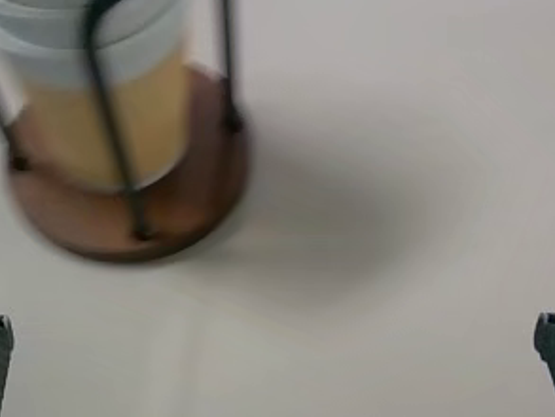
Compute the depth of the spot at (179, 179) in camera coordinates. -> 0.296 m.
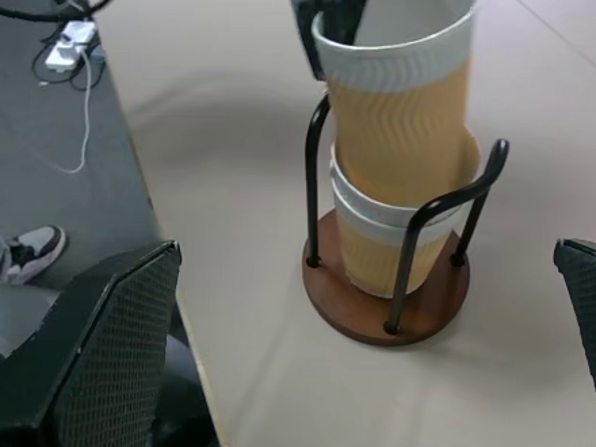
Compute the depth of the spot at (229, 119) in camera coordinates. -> 0.417 m.
